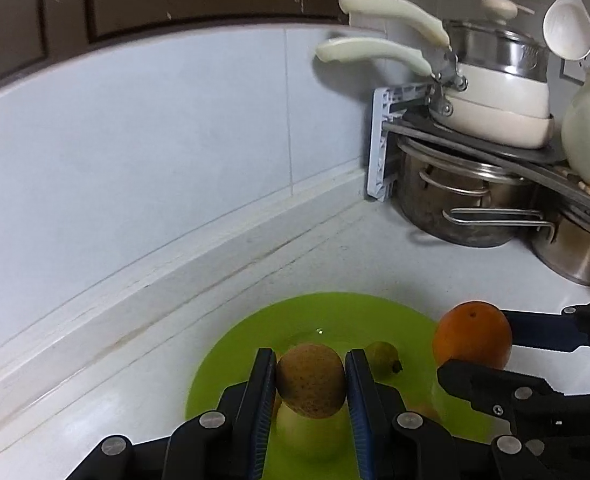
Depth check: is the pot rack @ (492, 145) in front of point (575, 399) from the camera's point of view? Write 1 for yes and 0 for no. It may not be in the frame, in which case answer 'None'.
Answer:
0
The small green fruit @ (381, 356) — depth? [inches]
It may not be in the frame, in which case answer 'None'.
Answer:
9.0
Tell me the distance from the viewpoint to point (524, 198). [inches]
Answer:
13.3
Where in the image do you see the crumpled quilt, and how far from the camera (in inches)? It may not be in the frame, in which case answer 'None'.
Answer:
None
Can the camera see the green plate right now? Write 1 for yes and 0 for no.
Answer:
1
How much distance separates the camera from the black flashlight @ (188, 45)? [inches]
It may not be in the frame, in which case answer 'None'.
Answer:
None
